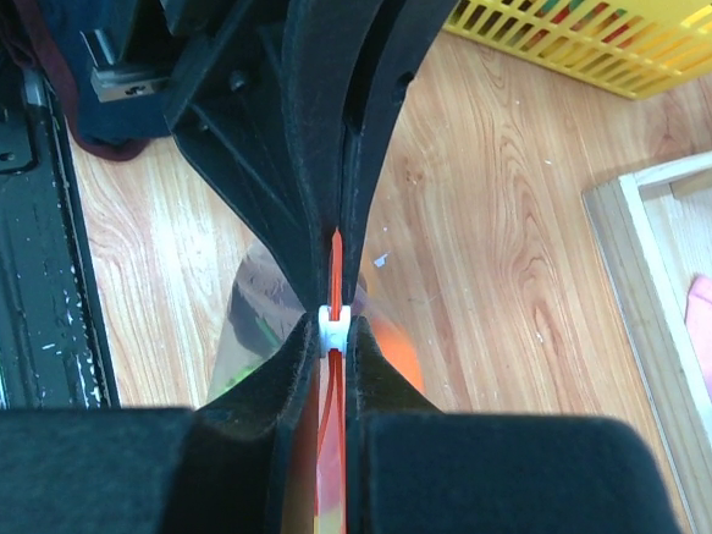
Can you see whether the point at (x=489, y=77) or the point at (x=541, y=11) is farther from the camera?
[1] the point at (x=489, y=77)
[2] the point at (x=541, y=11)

1

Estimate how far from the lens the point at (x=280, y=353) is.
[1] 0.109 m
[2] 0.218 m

1

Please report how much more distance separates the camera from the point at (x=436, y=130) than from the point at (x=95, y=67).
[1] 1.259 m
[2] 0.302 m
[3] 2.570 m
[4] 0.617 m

2

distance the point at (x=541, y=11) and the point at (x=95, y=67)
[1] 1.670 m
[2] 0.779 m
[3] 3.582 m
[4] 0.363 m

4

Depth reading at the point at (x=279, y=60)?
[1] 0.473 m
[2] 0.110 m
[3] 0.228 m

2

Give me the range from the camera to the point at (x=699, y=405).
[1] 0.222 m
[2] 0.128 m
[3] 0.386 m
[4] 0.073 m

3

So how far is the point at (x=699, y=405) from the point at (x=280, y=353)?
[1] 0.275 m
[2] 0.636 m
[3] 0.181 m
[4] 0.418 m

4

